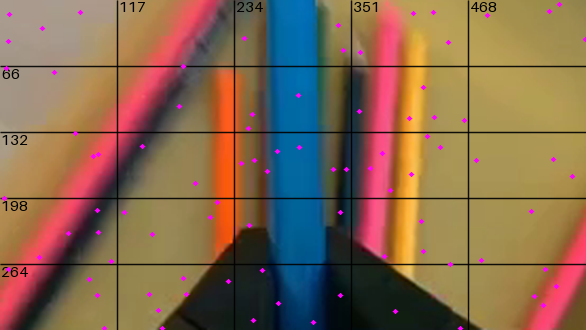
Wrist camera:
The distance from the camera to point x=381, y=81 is 235 mm.
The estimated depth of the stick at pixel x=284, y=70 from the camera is 93 mm.
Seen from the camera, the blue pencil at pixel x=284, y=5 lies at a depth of 94 mm.
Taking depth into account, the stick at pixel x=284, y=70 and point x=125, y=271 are 135 mm apart.
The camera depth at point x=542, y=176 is 253 mm.
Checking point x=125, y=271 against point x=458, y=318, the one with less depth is point x=458, y=318.
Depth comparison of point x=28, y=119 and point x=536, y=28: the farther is point x=536, y=28.
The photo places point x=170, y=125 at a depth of 216 mm.
